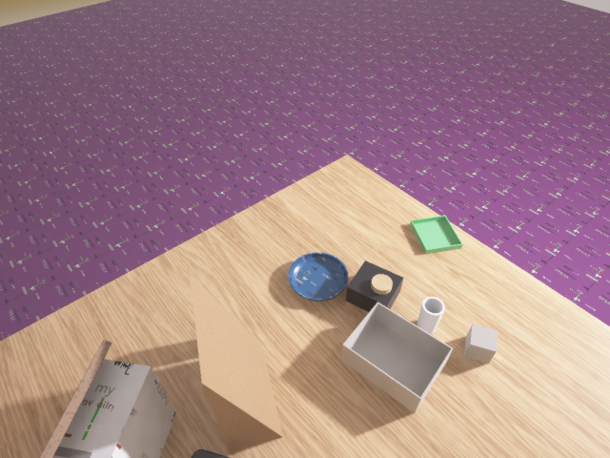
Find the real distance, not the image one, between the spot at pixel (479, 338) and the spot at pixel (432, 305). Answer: 8 centimetres
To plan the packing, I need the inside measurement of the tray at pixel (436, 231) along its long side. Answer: 7 centimetres
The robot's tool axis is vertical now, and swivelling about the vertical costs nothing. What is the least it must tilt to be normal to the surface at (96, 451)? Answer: 0°
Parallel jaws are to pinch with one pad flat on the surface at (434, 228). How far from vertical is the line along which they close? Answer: 0°
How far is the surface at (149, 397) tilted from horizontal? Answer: 90°
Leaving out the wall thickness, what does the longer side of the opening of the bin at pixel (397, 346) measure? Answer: 11 centimetres
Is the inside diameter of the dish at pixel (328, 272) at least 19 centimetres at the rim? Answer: No
